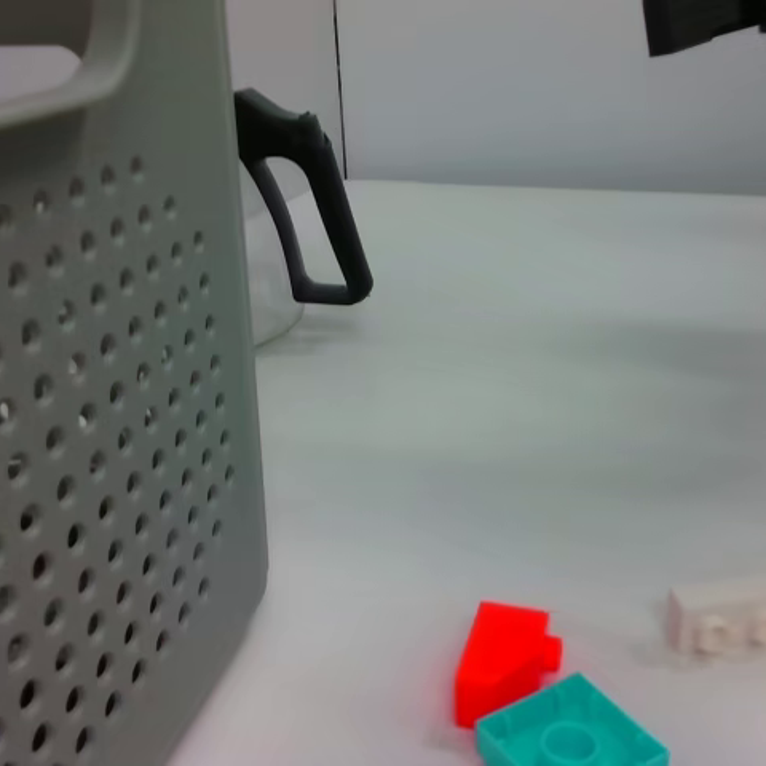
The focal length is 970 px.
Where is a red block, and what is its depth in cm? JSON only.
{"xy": [509, 650], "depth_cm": 25.0}
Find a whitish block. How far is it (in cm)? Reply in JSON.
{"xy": [741, 615], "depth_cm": 26.5}
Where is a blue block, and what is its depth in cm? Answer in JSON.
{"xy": [567, 725], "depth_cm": 23.0}
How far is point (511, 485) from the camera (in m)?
0.354
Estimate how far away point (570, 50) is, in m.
0.774
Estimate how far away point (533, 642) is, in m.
0.252
